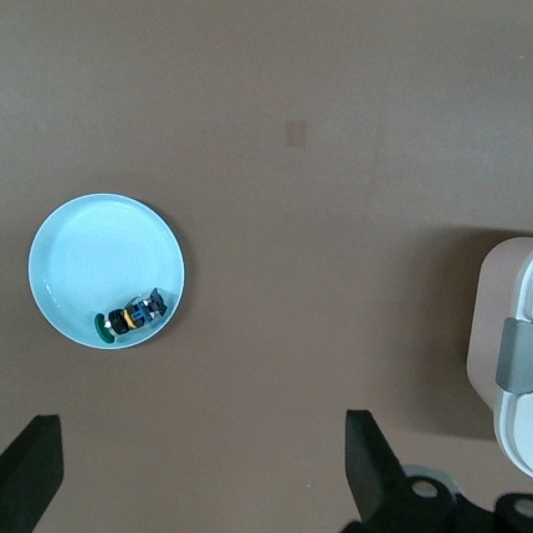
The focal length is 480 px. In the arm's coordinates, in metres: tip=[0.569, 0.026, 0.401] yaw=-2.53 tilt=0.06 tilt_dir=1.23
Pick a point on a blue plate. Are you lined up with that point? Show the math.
Blue plate: pixel (102, 250)
Going straight down, the gripper lands at: (245, 250)
Gap right in the picture ≈ -0.171 m
Gap up in the picture ≈ 0.003 m
Picture right, in the arm's axes = (cos(yaw), sin(yaw)) = (cos(-2.53), sin(-2.53)) = (-0.819, -0.574)
Picture up, in the arm's axes = (-sin(yaw), cos(yaw)) = (0.574, -0.819)
Move = gap right × picture right + gap up × picture up = -0.171 × (-0.819, -0.574) + 0.003 × (0.574, -0.819) = (0.142, 0.096) m
New position = tip + move = (0.569, 0.026) + (0.142, 0.096) = (0.711, 0.122) m
Distance to move = √(0.142² + 0.096²) = 0.171 m
Lined up (within 0.02 m)? 0.171 ≥ 0.02, so no
